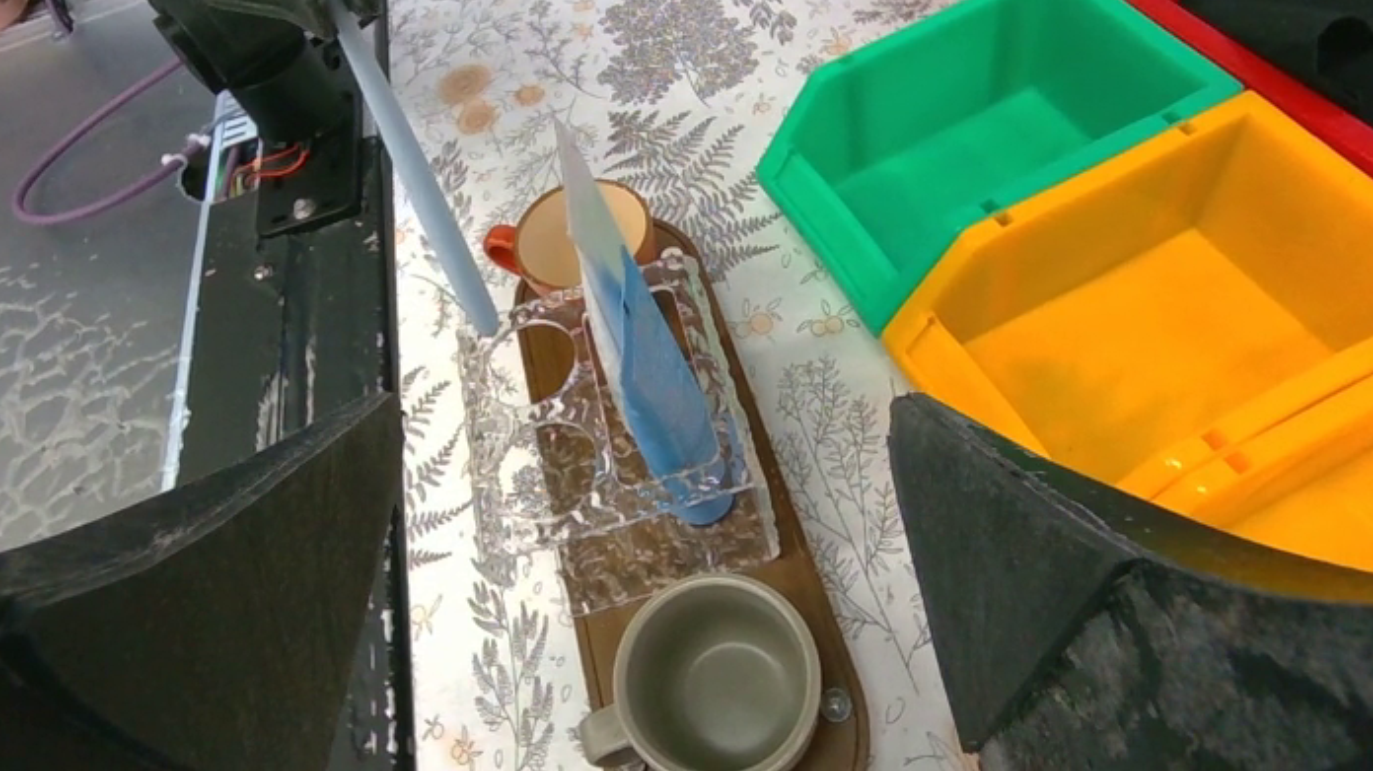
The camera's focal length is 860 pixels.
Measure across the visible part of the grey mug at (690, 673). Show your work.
True span ≈ 6.7 cm
Opposite edges: (614, 673), (821, 673)
Span in pixels = 821 − 614 = 207 px
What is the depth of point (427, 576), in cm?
39.9
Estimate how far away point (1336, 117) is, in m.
0.340
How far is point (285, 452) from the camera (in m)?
0.112
